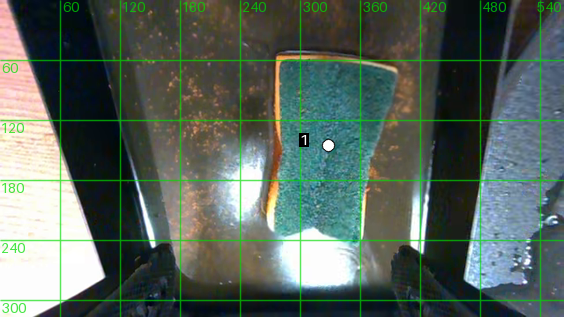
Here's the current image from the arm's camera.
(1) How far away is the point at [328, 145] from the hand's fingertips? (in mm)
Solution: 57 millimetres.
